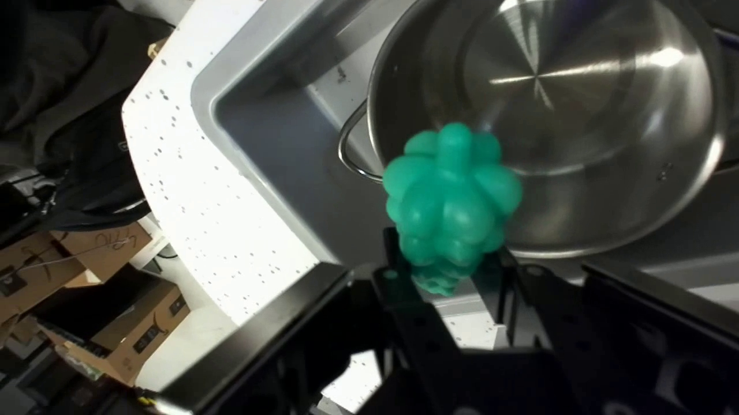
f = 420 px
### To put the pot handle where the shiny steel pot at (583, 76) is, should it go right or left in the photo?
right

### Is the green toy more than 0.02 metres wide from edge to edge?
Yep

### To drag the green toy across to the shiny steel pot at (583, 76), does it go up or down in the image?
up

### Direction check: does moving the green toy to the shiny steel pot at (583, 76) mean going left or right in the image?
right

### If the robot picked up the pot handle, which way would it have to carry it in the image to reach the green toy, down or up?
down

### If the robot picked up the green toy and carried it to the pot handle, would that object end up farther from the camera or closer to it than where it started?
farther

